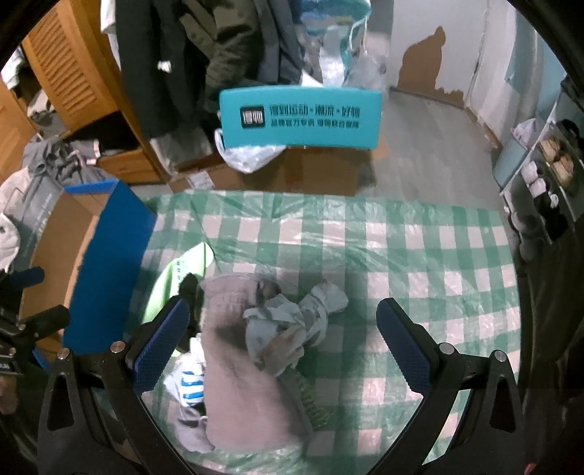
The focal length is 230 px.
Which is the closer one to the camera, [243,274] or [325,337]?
[243,274]

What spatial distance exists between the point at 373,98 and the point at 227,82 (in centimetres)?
30.1

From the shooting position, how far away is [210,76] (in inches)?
14.23

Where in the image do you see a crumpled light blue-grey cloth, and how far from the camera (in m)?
(292, 325), 0.198 m

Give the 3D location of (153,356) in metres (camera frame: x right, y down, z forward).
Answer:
(-0.049, 0.045, 0.065)

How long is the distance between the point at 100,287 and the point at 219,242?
0.187 m

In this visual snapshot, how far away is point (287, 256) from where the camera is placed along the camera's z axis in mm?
299

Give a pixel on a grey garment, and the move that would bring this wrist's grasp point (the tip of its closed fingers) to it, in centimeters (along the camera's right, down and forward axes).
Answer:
(233, 350), offset (-5.0, 7.7, 7.0)

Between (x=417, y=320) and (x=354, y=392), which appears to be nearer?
(x=354, y=392)

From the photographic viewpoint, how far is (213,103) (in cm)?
41.4

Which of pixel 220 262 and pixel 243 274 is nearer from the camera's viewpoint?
pixel 243 274

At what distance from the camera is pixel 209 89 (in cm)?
38.0

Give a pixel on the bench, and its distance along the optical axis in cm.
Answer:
[401,234], 28.8 cm

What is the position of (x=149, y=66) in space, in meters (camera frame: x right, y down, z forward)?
(-0.328, -0.418, 0.362)

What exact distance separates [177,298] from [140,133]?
2.789 feet

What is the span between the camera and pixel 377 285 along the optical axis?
0.888ft

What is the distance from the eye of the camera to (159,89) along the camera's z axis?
423 millimetres

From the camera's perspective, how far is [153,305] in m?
0.251

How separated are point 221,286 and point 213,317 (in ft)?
0.111

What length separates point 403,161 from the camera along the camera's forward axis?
2.759ft
